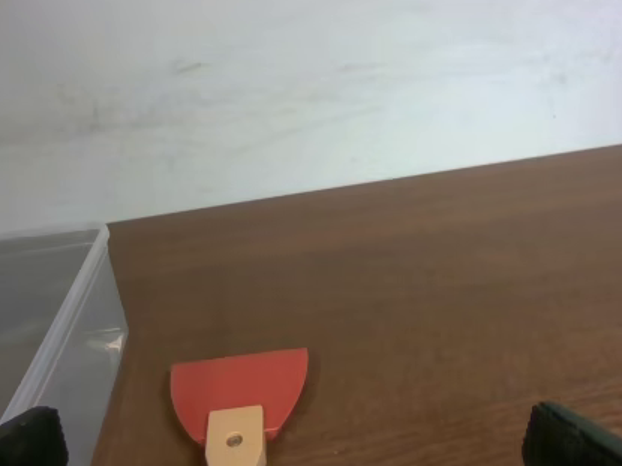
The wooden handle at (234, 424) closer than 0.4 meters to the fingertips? Yes.
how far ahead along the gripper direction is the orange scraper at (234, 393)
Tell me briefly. Still 0.181 meters.
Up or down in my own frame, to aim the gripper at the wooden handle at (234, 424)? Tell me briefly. Shift down.
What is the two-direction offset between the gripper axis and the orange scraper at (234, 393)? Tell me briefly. It's 0.042 meters left and 0.151 meters down.
